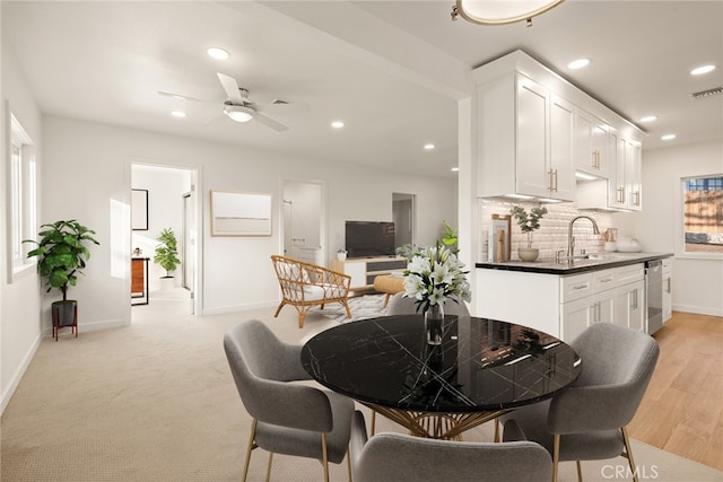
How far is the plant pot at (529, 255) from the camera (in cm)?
320.2
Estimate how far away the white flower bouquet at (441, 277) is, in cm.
144.5
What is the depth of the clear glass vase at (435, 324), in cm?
151.8
